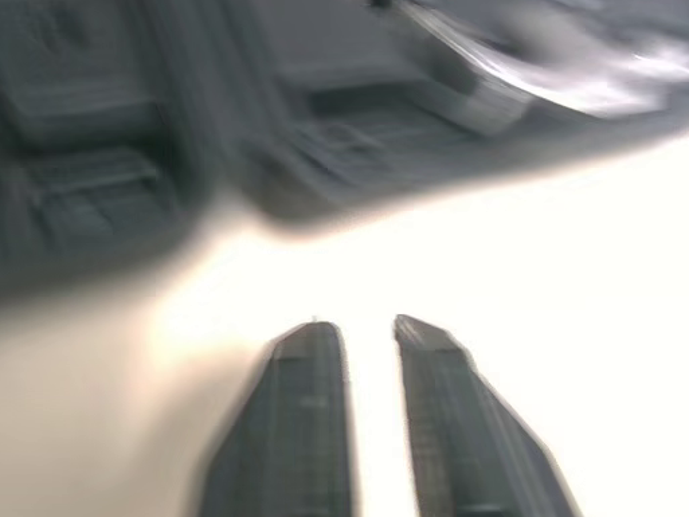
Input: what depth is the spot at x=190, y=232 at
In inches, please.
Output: 4.4 inches.
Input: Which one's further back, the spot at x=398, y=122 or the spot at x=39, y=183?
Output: The spot at x=398, y=122.
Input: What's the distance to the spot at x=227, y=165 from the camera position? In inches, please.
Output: 4.7 inches.
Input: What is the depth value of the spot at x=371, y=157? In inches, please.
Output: 5.4 inches.
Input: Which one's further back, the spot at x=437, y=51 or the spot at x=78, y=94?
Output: The spot at x=437, y=51.
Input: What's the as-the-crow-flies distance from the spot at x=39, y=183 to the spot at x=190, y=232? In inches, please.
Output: 1.3 inches.
